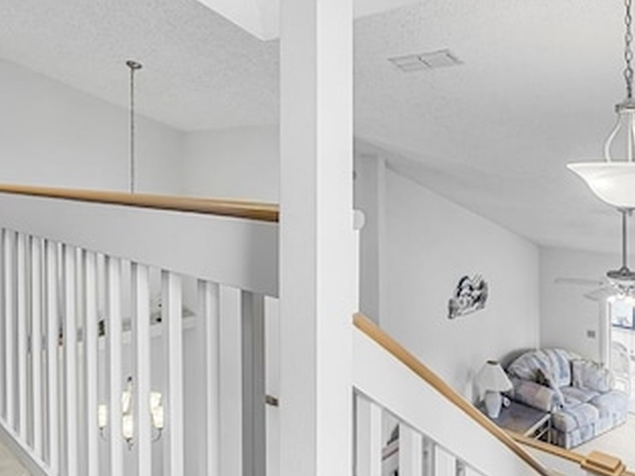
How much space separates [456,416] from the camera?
4.46 feet

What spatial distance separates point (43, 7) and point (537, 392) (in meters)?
6.82

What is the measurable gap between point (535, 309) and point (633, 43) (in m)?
6.67

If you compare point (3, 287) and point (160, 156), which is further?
point (160, 156)

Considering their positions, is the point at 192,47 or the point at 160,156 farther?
the point at 160,156

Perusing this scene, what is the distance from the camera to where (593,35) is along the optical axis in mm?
2651

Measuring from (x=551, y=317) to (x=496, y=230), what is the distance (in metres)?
1.97

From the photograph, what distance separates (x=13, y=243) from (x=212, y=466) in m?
1.20

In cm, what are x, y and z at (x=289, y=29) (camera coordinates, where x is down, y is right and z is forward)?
(-34, -5, 92)

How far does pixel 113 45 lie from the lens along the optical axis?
3893 mm

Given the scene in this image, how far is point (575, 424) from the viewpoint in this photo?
7.18 metres

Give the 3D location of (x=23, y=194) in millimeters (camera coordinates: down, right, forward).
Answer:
(-149, -1014, 1912)

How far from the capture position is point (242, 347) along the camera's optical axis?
4.03 feet

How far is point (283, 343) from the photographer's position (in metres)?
1.00

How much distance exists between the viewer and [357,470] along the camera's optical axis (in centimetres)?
116

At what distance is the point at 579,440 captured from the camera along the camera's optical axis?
7.26 metres

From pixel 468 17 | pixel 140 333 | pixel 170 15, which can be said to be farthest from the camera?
pixel 170 15

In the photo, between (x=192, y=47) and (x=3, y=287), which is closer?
(x=3, y=287)

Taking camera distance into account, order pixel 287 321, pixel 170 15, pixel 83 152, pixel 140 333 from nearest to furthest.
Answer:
pixel 287 321 < pixel 140 333 < pixel 170 15 < pixel 83 152

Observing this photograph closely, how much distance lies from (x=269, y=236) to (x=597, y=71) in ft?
8.15

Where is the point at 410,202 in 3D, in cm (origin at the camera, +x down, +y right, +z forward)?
(-37, 89, 597)

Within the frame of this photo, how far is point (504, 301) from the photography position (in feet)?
26.5

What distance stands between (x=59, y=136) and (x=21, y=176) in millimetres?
497
